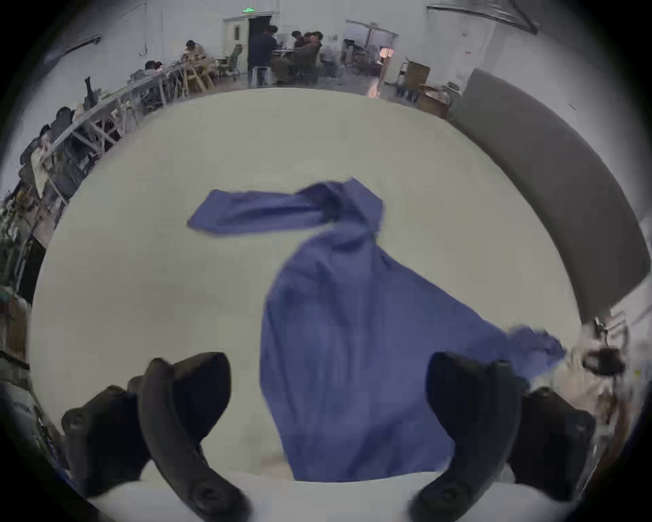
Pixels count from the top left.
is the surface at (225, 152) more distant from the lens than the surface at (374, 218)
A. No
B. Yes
B
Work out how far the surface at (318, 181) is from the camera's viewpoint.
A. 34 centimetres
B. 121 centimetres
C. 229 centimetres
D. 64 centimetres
A
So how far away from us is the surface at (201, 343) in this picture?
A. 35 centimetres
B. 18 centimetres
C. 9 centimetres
B
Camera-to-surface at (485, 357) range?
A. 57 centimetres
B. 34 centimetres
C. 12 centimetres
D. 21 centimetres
D
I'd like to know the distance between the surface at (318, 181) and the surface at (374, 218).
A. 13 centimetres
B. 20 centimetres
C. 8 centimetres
A
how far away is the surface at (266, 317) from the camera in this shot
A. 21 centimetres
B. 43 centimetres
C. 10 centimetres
A
